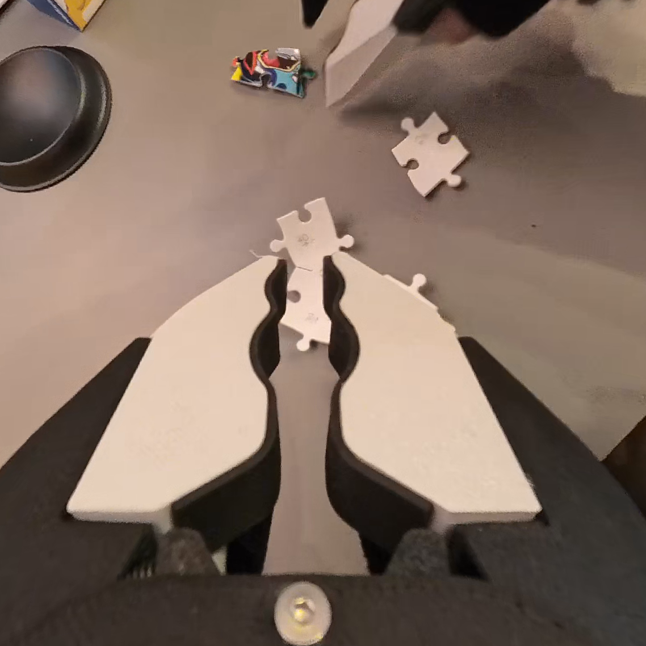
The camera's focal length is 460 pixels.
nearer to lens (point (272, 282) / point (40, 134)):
point (272, 282)
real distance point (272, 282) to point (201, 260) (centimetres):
11.9
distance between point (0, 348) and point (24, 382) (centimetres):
2.5
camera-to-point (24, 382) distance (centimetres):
22.6
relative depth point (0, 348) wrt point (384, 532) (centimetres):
15.8
